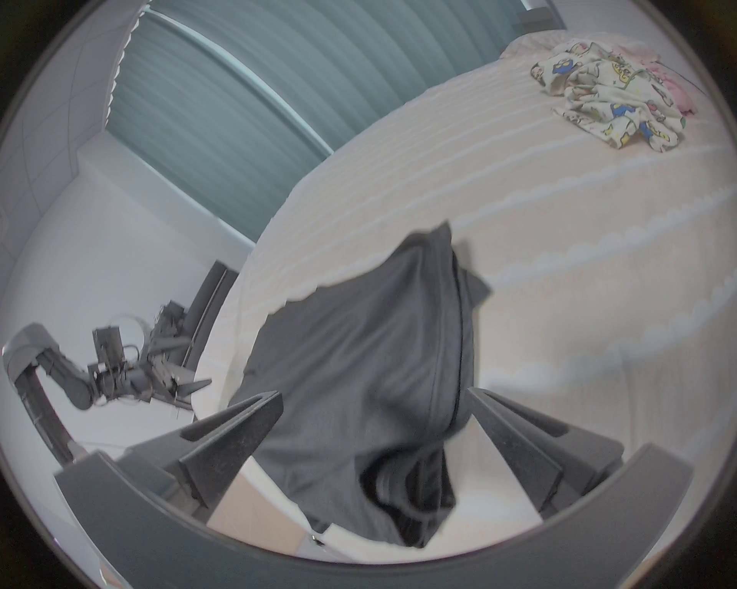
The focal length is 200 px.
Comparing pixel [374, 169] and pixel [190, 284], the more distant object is pixel [190, 284].
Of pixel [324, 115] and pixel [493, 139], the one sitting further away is pixel [324, 115].
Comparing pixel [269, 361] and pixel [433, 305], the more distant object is pixel [269, 361].
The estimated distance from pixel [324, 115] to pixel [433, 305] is 1.639 m.
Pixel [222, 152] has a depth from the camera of 1.279 m.
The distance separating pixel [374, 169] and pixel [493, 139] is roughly 0.279 m.
